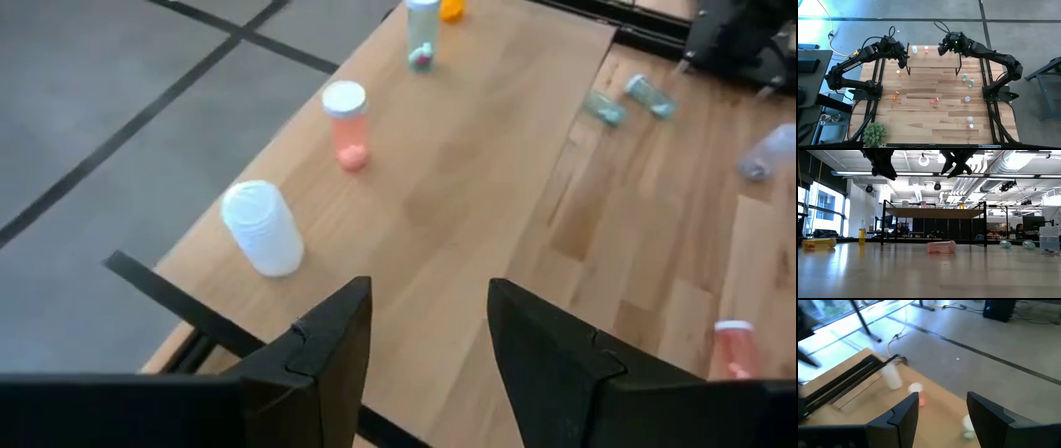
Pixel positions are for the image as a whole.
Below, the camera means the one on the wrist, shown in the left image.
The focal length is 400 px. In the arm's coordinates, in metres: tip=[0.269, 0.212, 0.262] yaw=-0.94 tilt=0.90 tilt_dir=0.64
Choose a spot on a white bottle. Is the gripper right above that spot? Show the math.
White bottle: at (260, 227)
Spot straight below the gripper: (422, 386)
Offset right in the image ≈ -0.082 m
Offset up in the image ≈ 0.066 m
Image right, in the arm's axes = (cos(yaw), sin(yaw)) = (cos(-0.94), sin(-0.94)) = (0.590, -0.808)
Image up, in the arm's axes = (-sin(yaw), cos(yaw)) = (0.808, 0.590)
Move = offset right × image right + offset up × image up = -0.082 × (0.590, -0.808) + 0.066 × (0.808, 0.590) = (0.005, 0.105) m
New position = tip + move = (0.269, 0.212) + (0.005, 0.105) = (0.274, 0.317) m
Distance to move = √(0.005² + 0.105²) = 0.105 m
Lined up (within 0.02 m)? 0.105 ≥ 0.02, so no
